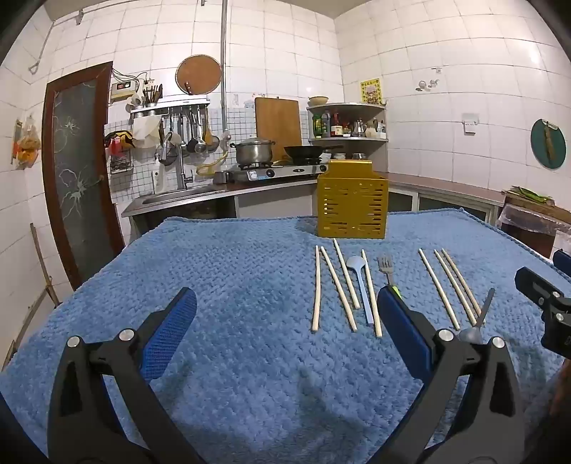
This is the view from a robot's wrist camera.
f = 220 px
Give an estimate of the distance between the surface at (222, 400) and the surface at (258, 351).
~67 millimetres
i need the depth for the surface at (258, 351)
~196 millimetres
Let me know the depth of the surface at (337, 218).
~456 millimetres
Tell me the distance from the camera to the surface at (335, 329).
~220 millimetres
The surface at (106, 153) — depth?
~1105 millimetres
need distance the surface at (337, 218) to the surface at (164, 109)
~1452 millimetres
